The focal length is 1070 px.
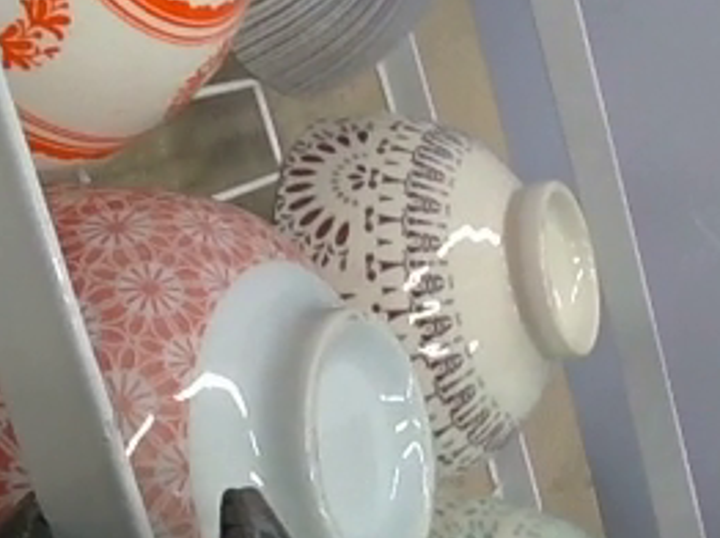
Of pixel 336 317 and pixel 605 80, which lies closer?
pixel 336 317

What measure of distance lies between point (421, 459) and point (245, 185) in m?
0.17

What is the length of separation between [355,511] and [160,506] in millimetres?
39

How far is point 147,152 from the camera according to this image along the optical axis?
30.9 centimetres

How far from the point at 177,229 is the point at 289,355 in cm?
2.8

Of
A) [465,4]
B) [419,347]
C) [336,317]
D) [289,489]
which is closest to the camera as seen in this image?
[289,489]

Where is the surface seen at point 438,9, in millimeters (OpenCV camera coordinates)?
(37, -129, 551)

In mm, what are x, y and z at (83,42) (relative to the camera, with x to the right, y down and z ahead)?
(-46, -37, 174)

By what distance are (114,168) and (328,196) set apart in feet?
0.21

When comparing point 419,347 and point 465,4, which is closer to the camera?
point 419,347

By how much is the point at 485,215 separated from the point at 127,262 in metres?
0.13

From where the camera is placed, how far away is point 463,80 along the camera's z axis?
1.861 feet

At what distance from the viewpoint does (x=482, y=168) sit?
0.28m

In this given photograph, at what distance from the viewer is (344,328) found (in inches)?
7.30

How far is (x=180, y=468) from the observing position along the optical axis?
153mm

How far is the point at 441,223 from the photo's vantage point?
0.889 ft

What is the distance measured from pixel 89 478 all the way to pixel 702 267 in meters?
0.54

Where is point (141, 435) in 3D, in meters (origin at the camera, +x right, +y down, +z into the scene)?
(-0.032, 0.024, 0.151)

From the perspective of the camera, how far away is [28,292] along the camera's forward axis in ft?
0.37

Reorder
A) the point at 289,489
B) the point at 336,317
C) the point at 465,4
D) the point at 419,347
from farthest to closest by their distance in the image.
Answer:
the point at 465,4, the point at 419,347, the point at 336,317, the point at 289,489

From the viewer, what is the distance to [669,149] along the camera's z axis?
0.60 m

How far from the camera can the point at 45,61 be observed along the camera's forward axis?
172 mm

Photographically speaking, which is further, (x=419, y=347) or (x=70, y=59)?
(x=419, y=347)
